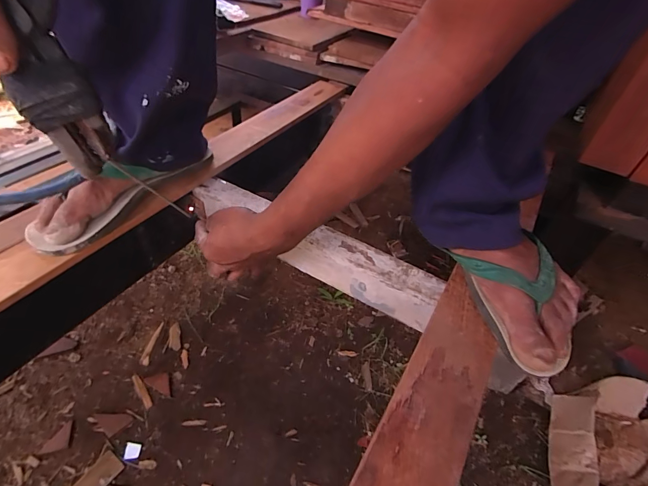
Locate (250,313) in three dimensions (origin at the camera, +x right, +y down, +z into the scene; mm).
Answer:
(-243, 231, 1183)

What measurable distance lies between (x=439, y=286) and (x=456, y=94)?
215mm

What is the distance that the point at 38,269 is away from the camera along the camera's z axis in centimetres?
36.0

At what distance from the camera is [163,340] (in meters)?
1.079

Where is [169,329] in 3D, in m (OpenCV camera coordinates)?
(-0.479, 0.267, 1.105)

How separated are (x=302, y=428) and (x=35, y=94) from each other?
37.22 inches

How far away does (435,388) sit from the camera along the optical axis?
309 mm

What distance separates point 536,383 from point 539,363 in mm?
897

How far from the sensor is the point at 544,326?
33.9 centimetres

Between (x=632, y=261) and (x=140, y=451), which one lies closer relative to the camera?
(x=140, y=451)

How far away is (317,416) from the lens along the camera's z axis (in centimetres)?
97.5

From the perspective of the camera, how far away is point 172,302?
3.848 feet

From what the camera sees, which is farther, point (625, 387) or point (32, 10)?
point (625, 387)

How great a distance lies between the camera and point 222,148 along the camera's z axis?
0.557 m

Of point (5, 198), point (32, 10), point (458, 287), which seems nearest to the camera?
point (32, 10)

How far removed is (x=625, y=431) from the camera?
0.944 metres

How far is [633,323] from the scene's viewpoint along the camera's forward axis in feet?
4.089

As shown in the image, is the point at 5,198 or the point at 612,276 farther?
the point at 612,276

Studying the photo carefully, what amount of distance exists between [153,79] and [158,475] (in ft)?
2.887

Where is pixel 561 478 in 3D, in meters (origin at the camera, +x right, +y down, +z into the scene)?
(0.536, 0.534, 0.850)

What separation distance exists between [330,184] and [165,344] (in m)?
0.960

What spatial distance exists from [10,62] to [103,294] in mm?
322

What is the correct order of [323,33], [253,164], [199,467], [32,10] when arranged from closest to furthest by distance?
[32,10] < [253,164] < [199,467] < [323,33]
